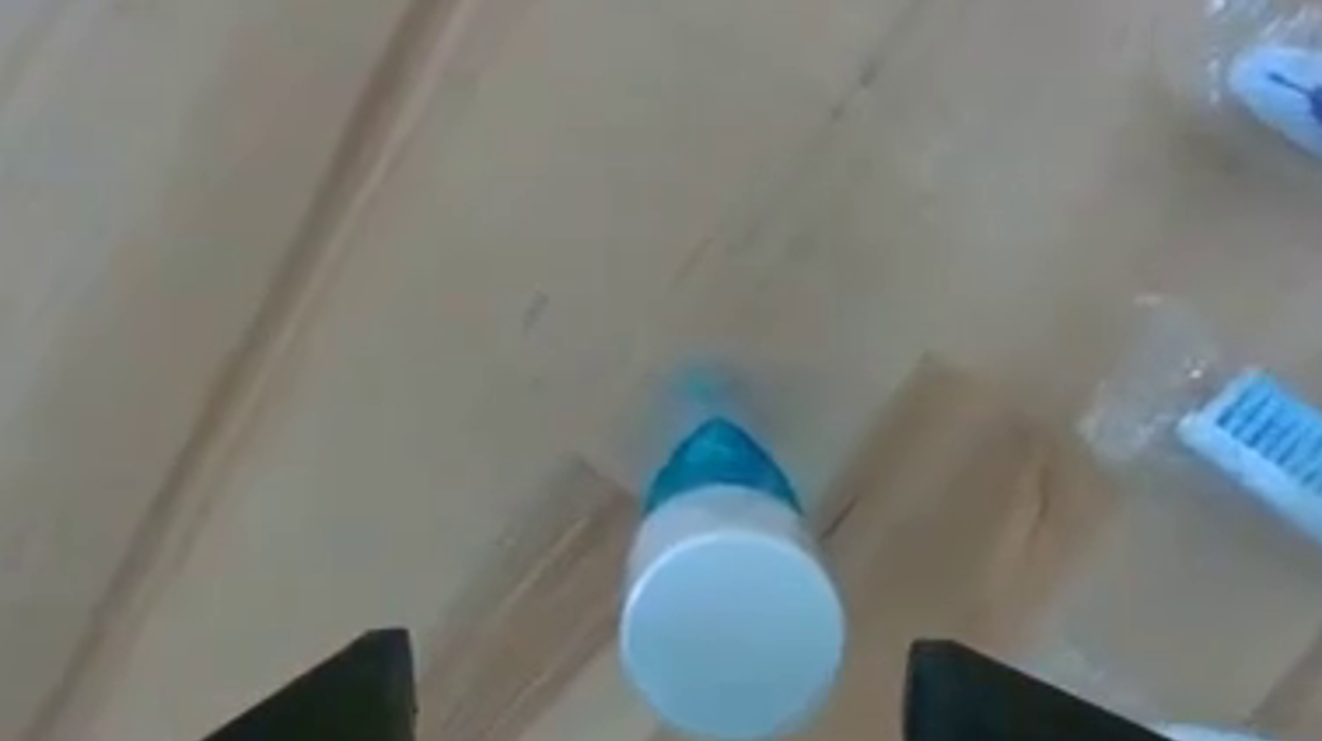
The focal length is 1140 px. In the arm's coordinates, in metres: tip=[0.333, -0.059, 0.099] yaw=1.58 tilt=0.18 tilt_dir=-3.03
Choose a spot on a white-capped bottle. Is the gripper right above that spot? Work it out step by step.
White-capped bottle: at (732, 588)
Where the gripper would land: (660, 665)
Gap right in the picture ≈ 0.007 m
Gap up in the picture ≈ 0.009 m
Picture right, in the arm's axes = (cos(yaw), sin(yaw)) = (cos(1.58), sin(1.58)) = (-0.009, 1.000)
Picture up, in the arm's axes = (-sin(yaw), cos(yaw)) = (-1.000, -0.009)
Move = gap right × picture right + gap up × picture up = 0.007 × (-0.009, 1.000) + 0.009 × (-1.000, -0.009) = (-0.009, 0.007) m
Goal = tip + move = (0.333, -0.059) + (-0.009, 0.007) = (0.324, -0.052) m
Distance to move = √((-0.009)² + 0.007²) = 0.011 m
Lined up (within 0.02 m)? 0.011 < 0.02, so yes
